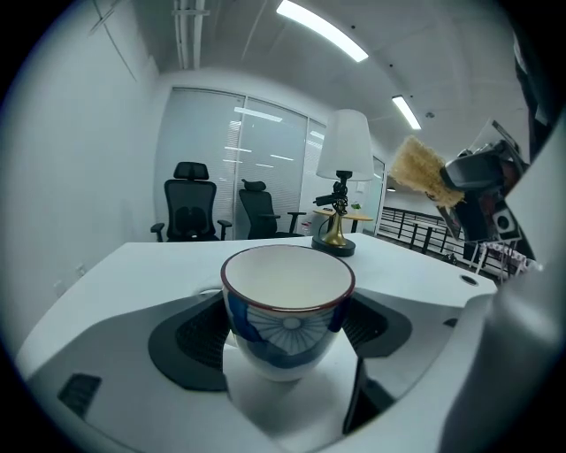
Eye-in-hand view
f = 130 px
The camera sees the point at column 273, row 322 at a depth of 6.0 cm.
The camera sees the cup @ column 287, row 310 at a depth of 5.9 cm.
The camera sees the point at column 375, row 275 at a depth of 24.9 cm.
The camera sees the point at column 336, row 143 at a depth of 28.2 cm.
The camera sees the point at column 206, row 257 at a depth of 26.6 cm.
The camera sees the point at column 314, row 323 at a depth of 6.2 cm.
